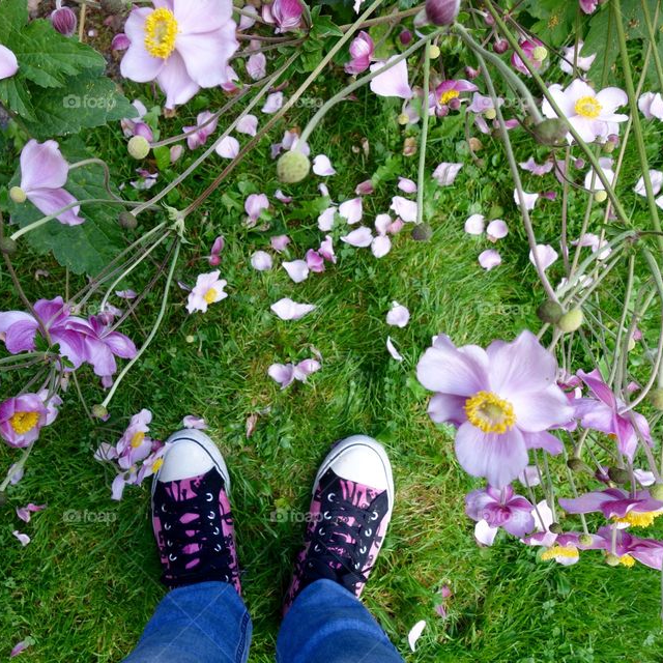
width check, the pink sneaker at column 346, row 516 vs 20cm: is it wider
(Y/N)
=> N
Camera distance of the pink sneaker at column 346, row 516?
=> 94cm
